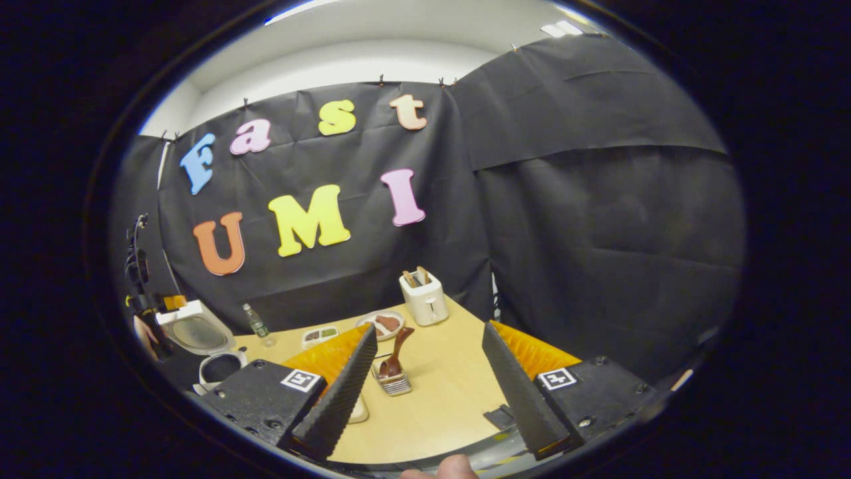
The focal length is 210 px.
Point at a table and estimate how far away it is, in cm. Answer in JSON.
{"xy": [439, 399], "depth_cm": 37.8}
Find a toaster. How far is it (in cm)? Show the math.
Location: (423, 297)
Edges: (406, 302), (443, 289)
Size in pixels = sqrt((443 - 406)^2 + (302 - 289)^2) = 39 px
Real size ≈ 13.8 cm
Depth = focal length * real size / size in pixels = 210 * 13.8 / 39 = 74.3 cm
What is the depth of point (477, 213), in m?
1.196
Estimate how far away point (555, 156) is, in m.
0.745
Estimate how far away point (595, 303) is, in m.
0.687
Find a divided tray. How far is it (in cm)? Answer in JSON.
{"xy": [319, 334], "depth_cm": 71.4}
